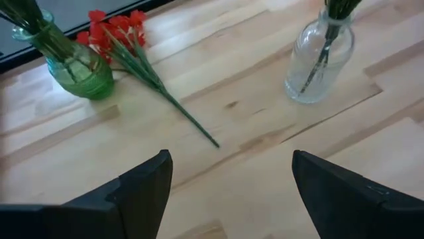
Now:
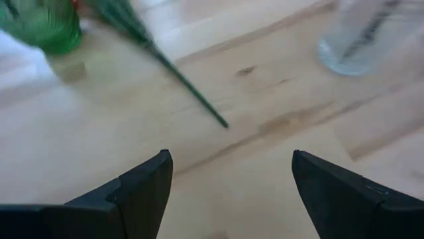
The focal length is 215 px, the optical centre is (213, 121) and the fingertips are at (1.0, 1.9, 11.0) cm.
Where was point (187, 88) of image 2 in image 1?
[189, 119]
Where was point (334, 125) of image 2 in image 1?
[295, 141]
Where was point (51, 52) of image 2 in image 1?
[94, 98]
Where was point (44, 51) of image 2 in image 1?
[90, 98]
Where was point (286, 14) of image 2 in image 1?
[257, 60]
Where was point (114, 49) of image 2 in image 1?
[137, 93]
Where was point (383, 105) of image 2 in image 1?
[333, 125]
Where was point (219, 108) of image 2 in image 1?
[213, 134]
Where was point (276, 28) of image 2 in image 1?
[250, 71]
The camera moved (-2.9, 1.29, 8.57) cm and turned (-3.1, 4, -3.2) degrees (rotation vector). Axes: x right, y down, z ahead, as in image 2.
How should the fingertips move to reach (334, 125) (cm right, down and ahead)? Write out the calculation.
Same point in image 1: (295, 141)
Lens distortion: small
With the camera's turn undone = (295, 141) rotated by (3.1, -4, 3.2) degrees = (277, 133)
Disparity in x = 277 - 334 = -57 px
Pixels from centre = 277 - 213 = 64 px
Depth = (focal length · move right - pixels from centre · move ahead) / disparity = (215 · (-2.9) - 64 · 8.57) / (-57) = (-623.5 - 548.48) / (-57) = -1171.98 / (-57) = 20.6 cm
Right of the camera = (x - centre x) · depth / focal length = (334 - 213) · 20.6 / 215 = 11.6 cm
Down from the camera = (y - centre y) · depth / focal length = (125 - 121) · 20.6 / 215 = 0.4 cm
Offset = (right, down, depth) - fingertips = (11.6, 0.4, 20.6) - (1.0, 1.9, 11.0) = (10.6, -1.5, 9.6) cm
Between the fingers? no
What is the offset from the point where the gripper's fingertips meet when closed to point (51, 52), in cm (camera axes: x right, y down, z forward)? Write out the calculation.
Same point in image 1: (94, 98)
Lens distortion: small
With the camera's turn undone = (94, 98) rotated by (3.1, -4, 3.2) degrees = (74, 78)
Disparity in y = 78 - 52 = 26 px
Pixels from centre = 78 - 121 = -43 px
Depth = (focal length · move down - pixels from centre · move ahead) / disparity = (215 · 1.29 - (-43) · 8.57) / 26 = (277.35 - (-368.51)) / 26 = 645.86 / 26 = 24.8 cm
Right of the camera ≈ -19.0 cm
Down from the camera ≈ -8.1 cm
Offset = (right, down, depth) - fingertips = (-19.0, -8.1, 24.8) - (1.0, 1.9, 11.0) = (-20.0, -10.0, 13.8) cm
Between the fingers? no
